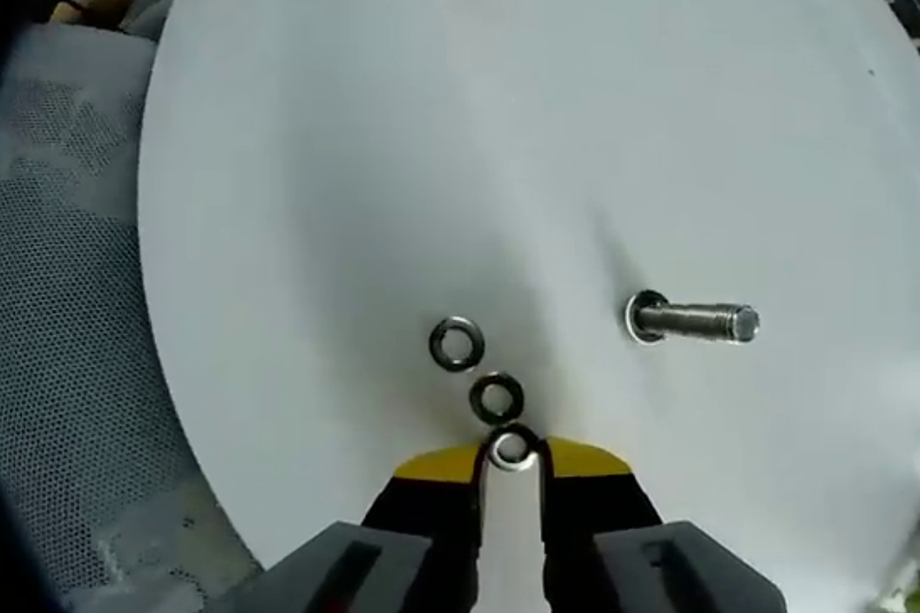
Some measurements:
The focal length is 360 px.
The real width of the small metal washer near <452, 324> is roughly 2.0 centimeters.
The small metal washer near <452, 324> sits 12.4 centimeters from the camera.
